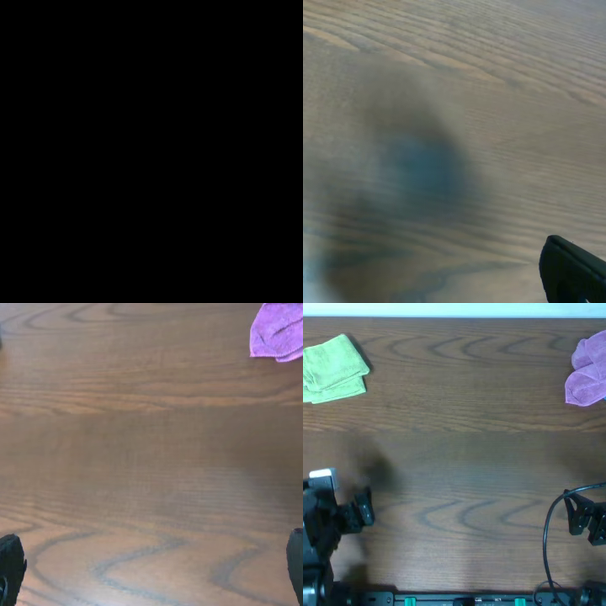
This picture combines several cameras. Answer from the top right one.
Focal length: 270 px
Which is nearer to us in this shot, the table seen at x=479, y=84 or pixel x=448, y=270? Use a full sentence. Looking at the table seen at x=479, y=84 and pixel x=448, y=270, what sits nearer the lens is pixel x=448, y=270.
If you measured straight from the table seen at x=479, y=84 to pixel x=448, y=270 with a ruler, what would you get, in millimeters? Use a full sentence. In the real scene, the table seen at x=479, y=84 and pixel x=448, y=270 are separated by 186 mm, point to point.
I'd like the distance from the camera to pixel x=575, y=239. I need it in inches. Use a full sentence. Pixel x=575, y=239 lies at roughly 10.5 in from the camera.
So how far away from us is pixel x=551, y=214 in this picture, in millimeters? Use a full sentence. Looking through the camera, pixel x=551, y=214 is about 268 mm away.
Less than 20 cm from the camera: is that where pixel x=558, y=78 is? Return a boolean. false
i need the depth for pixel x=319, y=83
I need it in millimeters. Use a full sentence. Looking through the camera, pixel x=319, y=83 is about 233 mm away.
